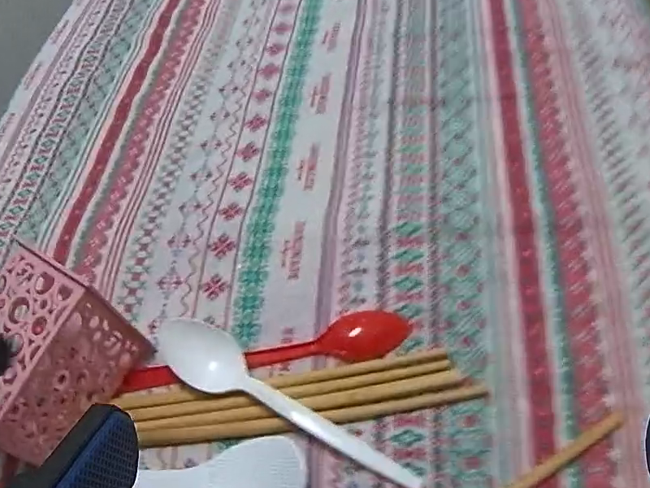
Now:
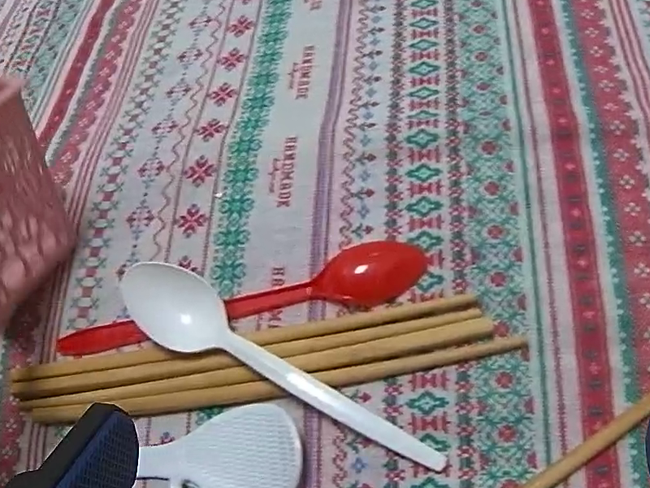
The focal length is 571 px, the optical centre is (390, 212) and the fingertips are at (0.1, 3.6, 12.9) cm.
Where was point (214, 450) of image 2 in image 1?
[232, 472]
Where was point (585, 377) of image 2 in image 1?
[534, 419]
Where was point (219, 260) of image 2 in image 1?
[238, 320]
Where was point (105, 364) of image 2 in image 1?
[141, 402]
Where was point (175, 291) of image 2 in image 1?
[203, 343]
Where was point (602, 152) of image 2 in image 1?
[555, 242]
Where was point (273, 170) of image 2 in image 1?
[284, 249]
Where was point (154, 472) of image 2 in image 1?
out of view
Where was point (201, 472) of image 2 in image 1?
out of view
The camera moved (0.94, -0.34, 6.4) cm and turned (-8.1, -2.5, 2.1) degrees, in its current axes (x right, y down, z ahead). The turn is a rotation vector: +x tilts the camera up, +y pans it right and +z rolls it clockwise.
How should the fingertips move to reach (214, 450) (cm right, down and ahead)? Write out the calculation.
In image 1: (232, 472)
Lens distortion: too large to triangulate
Estimated depth ≈ 21.5 cm
Right of the camera ≈ -7.3 cm
Down from the camera ≈ 9.9 cm
Offset = (right, down, depth) - fingertips = (-7.3, 9.9, 21.5) - (0.1, 3.6, 12.9) = (-7.4, 6.3, 8.6) cm
Between the fingers? no
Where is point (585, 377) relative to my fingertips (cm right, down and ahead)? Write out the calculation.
In image 1: (534, 419)
Lens distortion: too large to triangulate
Estimated depth ≈ 21.8 cm
Right of the camera ≈ 8.0 cm
Down from the camera ≈ 6.8 cm
Offset = (right, down, depth) - fingertips = (8.0, 6.8, 21.8) - (0.1, 3.6, 12.9) = (7.9, 3.2, 8.9) cm
Between the fingers? no
